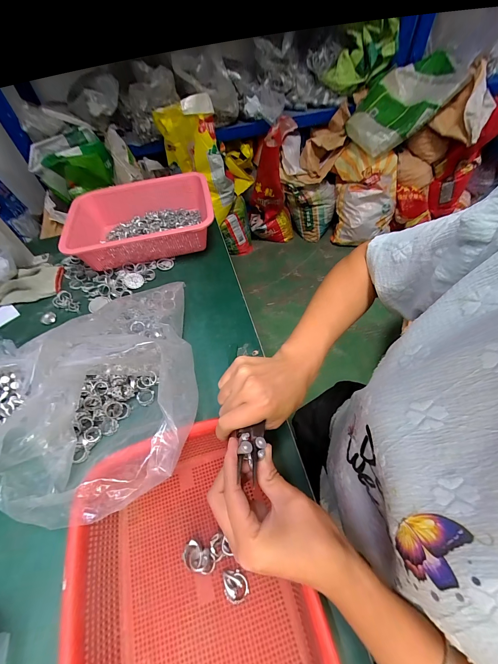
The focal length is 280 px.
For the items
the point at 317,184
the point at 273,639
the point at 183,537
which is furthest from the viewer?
the point at 317,184

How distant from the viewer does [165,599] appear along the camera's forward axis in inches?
11.24

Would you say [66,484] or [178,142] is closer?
[66,484]

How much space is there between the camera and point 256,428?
0.251m

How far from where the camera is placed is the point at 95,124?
1245 millimetres

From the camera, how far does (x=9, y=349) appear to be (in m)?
0.443

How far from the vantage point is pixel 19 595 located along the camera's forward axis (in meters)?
0.299

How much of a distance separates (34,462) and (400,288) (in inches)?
18.53

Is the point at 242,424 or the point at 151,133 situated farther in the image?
the point at 151,133

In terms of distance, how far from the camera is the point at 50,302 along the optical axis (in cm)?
54.8

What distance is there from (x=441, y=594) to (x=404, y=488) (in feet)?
0.175

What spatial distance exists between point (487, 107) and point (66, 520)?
1968 mm

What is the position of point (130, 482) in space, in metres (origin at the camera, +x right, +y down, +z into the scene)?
(-0.123, 0.156, 0.286)

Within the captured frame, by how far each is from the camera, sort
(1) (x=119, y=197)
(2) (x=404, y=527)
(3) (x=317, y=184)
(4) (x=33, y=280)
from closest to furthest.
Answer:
(2) (x=404, y=527) < (4) (x=33, y=280) < (1) (x=119, y=197) < (3) (x=317, y=184)

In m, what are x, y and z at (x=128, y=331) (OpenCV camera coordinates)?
(-0.199, -0.001, 0.454)

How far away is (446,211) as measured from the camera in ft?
5.374

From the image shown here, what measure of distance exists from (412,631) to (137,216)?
0.759 m

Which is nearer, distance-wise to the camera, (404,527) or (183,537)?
(404,527)

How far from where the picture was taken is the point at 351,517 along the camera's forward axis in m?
0.310

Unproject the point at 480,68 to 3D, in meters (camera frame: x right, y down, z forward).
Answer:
(1.006, -1.145, 1.203)

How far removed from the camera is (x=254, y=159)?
1.693 meters

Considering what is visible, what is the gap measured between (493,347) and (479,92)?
5.483ft

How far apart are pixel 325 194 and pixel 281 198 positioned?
0.290 metres
